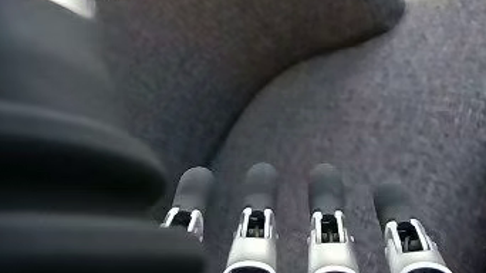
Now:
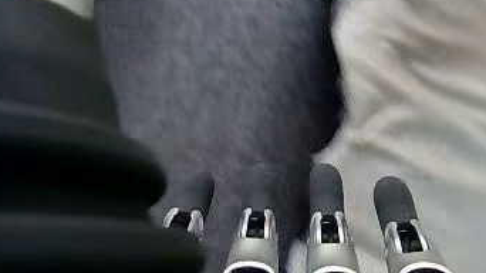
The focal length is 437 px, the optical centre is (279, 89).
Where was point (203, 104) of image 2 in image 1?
[391, 179]
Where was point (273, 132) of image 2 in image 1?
[459, 215]
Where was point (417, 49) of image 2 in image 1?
out of view
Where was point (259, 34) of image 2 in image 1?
[451, 128]
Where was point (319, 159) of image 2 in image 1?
out of view
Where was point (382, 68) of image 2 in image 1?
out of view
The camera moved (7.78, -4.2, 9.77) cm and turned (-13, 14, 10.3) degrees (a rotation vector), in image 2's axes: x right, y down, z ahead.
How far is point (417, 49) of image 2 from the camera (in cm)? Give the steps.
Same point in image 1: out of view, so can't triangulate
Depth by eye ≈ 35.1 cm
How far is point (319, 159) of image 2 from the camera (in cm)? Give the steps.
Same point in image 1: out of view, so can't triangulate
Depth by eye ≈ 37.8 cm
